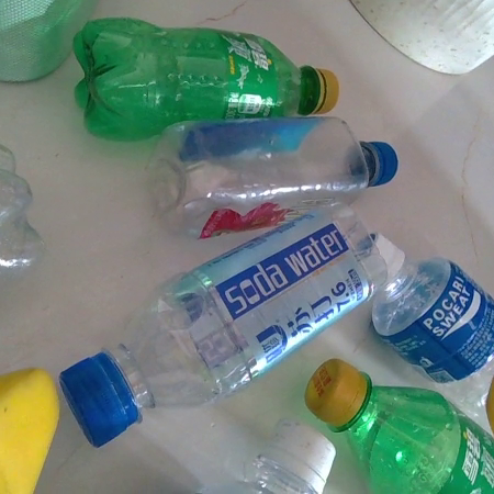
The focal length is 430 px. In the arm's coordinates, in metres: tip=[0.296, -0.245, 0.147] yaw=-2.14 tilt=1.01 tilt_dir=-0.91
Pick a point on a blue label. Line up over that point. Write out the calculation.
Blue label: at (452, 340)
Spot straight below the gripper: (138, 421)
Error right in the image ≈ 0.152 m
Error up in the image ≈ 0.040 m
Image right, in the arm's axes = (cos(yaw), sin(yaw)) = (cos(-2.14), sin(-2.14)) = (-0.539, -0.842)
Image up, in the arm's axes = (-sin(yaw), cos(yaw)) = (0.842, -0.539)
Move = error right × image right + error up × image up = 0.152 × (-0.539, -0.842) + 0.040 × (0.842, -0.539) = (-0.048, -0.150) m
Target = tip + move = (0.296, -0.245) + (-0.048, -0.150) = (0.248, -0.395) m
Length of the move = √((-0.048)² + (-0.150)²) = 0.157 m
Lined up already (within 0.02 m)? 0.157 ≥ 0.02, so no
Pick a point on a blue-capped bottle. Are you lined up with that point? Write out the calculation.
Blue-capped bottle: at (227, 318)
Spot straight below the gripper: (138, 421)
Error right in the image ≈ 0.020 m
Error up in the image ≈ 0.036 m
Image right, in the arm's axes = (cos(yaw), sin(yaw)) = (cos(-2.14), sin(-2.14)) = (-0.539, -0.842)
Image up, in the arm's axes = (-sin(yaw), cos(yaw)) = (0.842, -0.539)
Move = error right × image right + error up × image up = 0.020 × (-0.539, -0.842) + 0.036 × (0.842, -0.539) = (0.020, -0.036) m
Target = tip + move = (0.296, -0.245) + (0.020, -0.036) = (0.316, -0.281) m
Length of the move = √(0.020² + (-0.036)²) = 0.041 m
Lined up (within 0.02 m)? 0.041 ≥ 0.02, so no
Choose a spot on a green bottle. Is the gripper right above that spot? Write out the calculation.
Green bottle: at (155, 77)
Spot straight below the gripper: (138, 421)
Error right in the image ≈ -0.024 m, ignoring height (the point only appears right of the landing spot because of the viewpoint)
Error up in the image ≈ 0.150 m
Image right, in the arm's axes = (cos(yaw), sin(yaw)) = (cos(-2.14), sin(-2.14)) = (-0.539, -0.842)
Image up, in the arm's axes = (-sin(yaw), cos(yaw)) = (0.842, -0.539)
Move = error right × image right + error up × image up = -0.024 × (-0.539, -0.842) + 0.150 × (0.842, -0.539) = (0.139, -0.061) m
Target = tip + move = (0.296, -0.245) + (0.139, -0.061) = (0.435, -0.306) m
Length of the move = √(0.139² + (-0.061)²) = 0.152 m
Lined up (within 0.02 m)? 0.152 ≥ 0.02, so no
